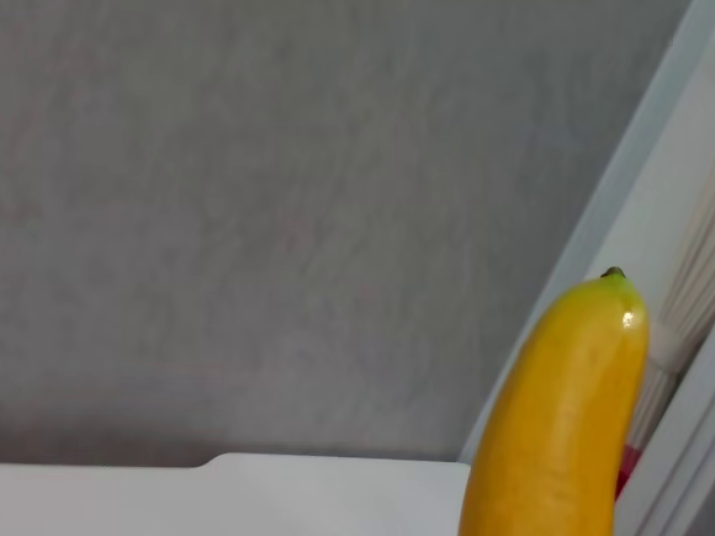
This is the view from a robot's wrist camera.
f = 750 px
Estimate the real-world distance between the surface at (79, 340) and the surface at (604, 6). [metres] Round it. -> 0.47m
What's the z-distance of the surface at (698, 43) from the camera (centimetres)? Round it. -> 66cm
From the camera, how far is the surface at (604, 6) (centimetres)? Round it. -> 61cm
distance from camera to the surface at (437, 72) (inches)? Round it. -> 21in
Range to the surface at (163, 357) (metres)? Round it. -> 0.52m
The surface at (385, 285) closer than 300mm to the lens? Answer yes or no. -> no
